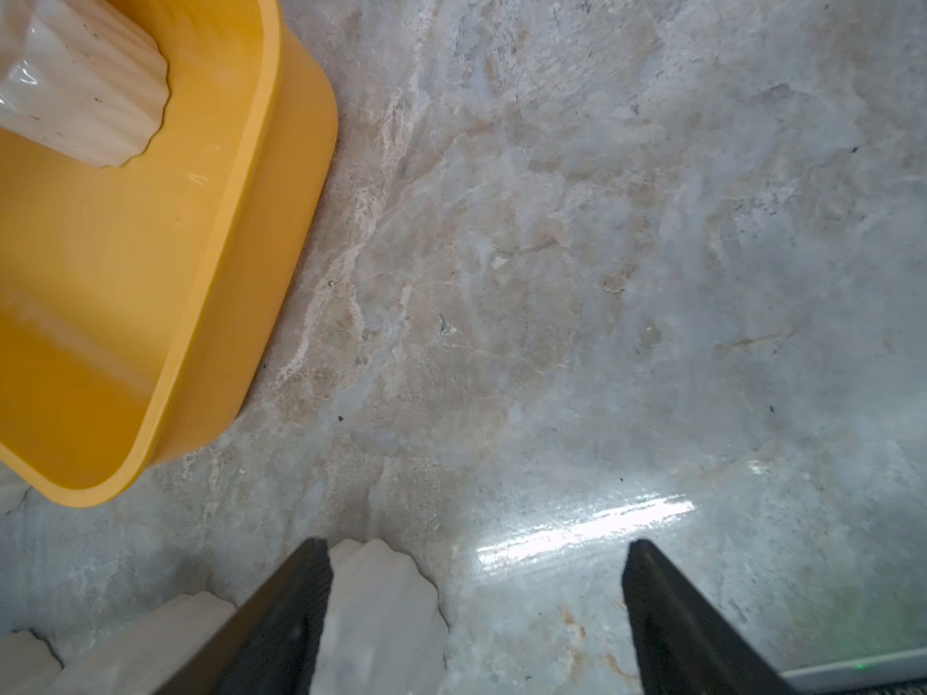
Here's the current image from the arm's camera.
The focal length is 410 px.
fingertips to the potted gypsophila at (x=30, y=51)	0.24 m left, 0.11 m up and 0.19 m forward
